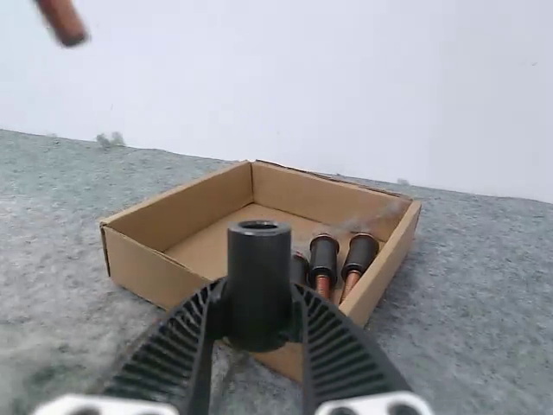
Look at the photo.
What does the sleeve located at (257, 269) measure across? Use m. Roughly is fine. 0.02 metres
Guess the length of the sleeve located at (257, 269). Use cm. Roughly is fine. 4 centimetres
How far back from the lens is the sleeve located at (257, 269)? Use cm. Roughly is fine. 11 centimetres
